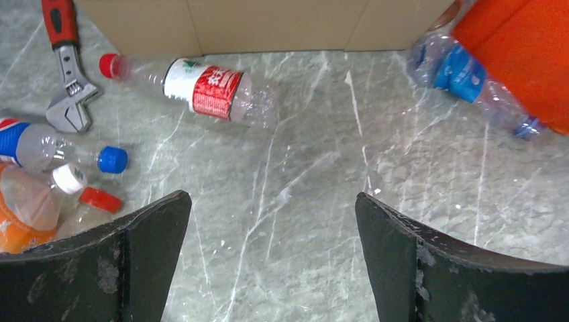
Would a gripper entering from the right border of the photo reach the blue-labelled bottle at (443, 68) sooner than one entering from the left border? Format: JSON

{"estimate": "yes"}

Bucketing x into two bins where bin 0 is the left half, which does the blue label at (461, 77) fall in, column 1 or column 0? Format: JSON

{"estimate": "column 1"}

